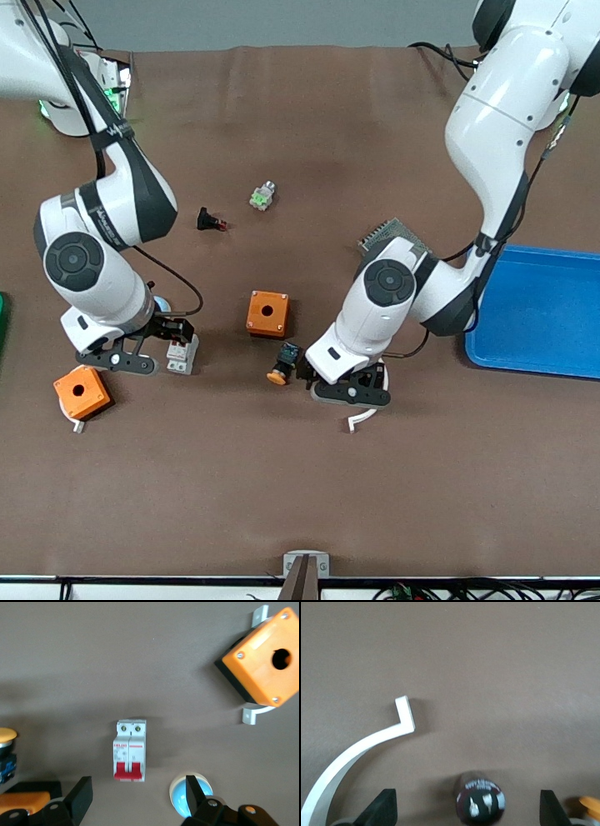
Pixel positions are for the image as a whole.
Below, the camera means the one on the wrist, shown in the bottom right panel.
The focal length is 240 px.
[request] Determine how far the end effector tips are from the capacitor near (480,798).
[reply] 0.032 meters.
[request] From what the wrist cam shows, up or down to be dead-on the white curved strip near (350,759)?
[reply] Should be up.
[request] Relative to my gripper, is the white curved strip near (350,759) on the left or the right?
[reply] It's left for the white curved strip near (350,759).
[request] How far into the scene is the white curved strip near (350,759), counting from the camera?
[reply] Close to 0.158 meters.
